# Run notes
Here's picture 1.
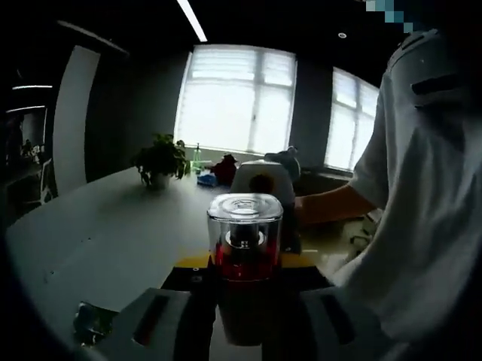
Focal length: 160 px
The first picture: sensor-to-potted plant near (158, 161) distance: 0.84 metres
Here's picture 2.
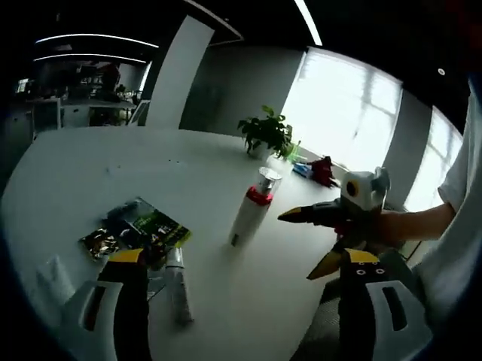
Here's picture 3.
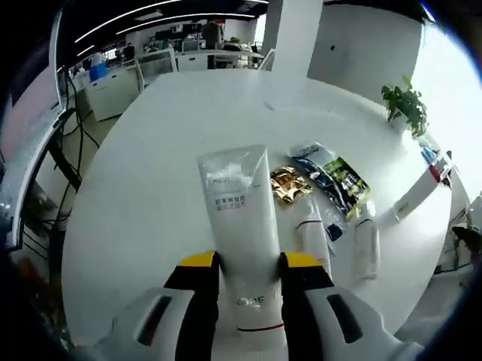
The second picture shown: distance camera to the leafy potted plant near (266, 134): 0.96 metres
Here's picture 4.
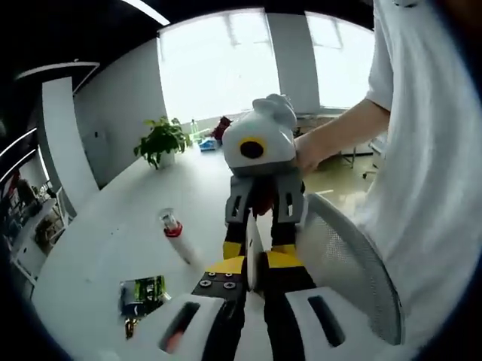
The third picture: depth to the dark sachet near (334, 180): 0.24 metres
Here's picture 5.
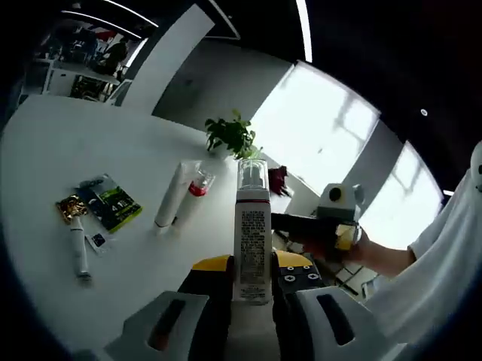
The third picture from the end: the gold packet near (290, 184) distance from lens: 0.23 metres
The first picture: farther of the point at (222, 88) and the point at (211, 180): the point at (222, 88)
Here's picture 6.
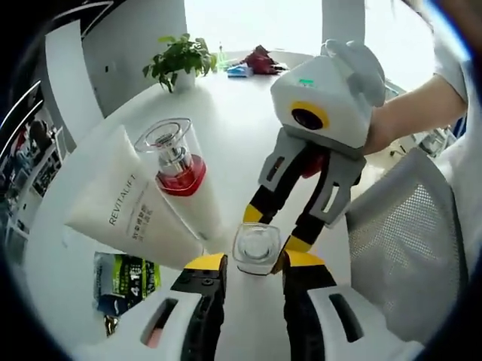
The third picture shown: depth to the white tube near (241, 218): 0.09 metres
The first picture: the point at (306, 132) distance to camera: 2.23 metres
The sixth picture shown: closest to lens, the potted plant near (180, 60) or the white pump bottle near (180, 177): the white pump bottle
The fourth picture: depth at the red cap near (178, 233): 0.29 metres
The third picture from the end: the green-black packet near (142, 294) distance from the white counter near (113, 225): 0.41 metres
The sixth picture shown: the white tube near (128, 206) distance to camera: 0.07 metres
